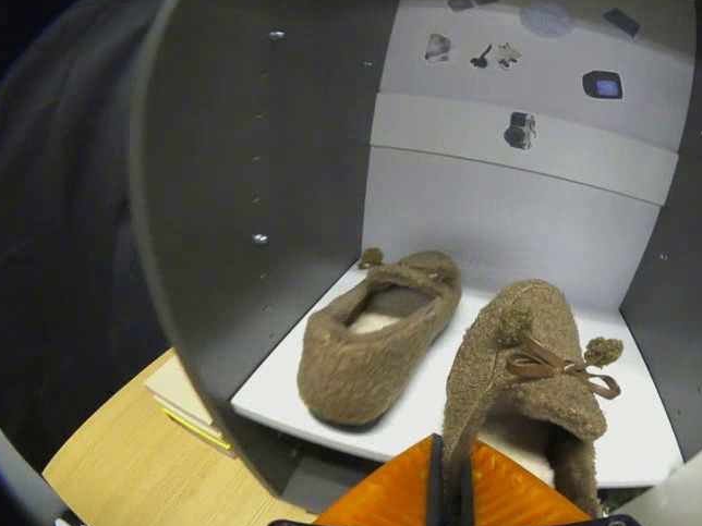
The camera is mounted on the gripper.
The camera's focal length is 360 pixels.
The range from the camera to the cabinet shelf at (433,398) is 0.232 m.
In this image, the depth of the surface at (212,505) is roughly 0.376 m.
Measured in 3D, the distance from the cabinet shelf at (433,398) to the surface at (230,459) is 0.421 m.
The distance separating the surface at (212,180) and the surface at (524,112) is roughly 0.305 m.
